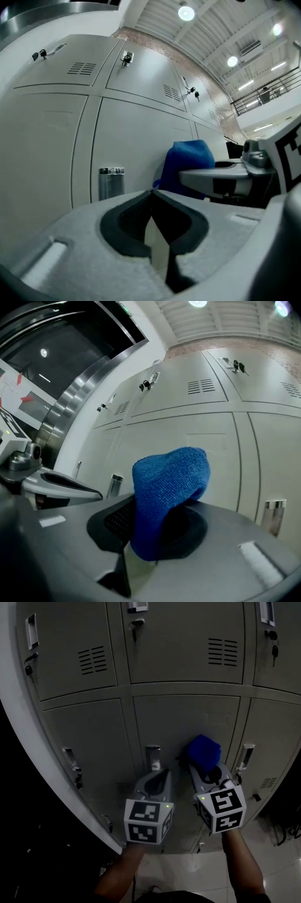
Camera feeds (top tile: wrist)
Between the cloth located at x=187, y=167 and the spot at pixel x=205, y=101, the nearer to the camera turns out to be the cloth located at x=187, y=167.
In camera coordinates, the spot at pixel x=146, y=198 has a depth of 8.9 cm.
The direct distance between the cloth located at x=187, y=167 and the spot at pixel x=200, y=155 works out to 2.9 cm.
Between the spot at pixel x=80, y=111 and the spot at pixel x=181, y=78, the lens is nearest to the spot at pixel x=80, y=111.
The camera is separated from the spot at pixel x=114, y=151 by 15.3 cm.
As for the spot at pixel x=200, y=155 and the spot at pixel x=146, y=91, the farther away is the spot at pixel x=146, y=91.
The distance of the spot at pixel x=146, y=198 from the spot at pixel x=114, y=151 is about 10.1 cm.
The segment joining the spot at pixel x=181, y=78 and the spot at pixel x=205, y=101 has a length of 17.7 cm.
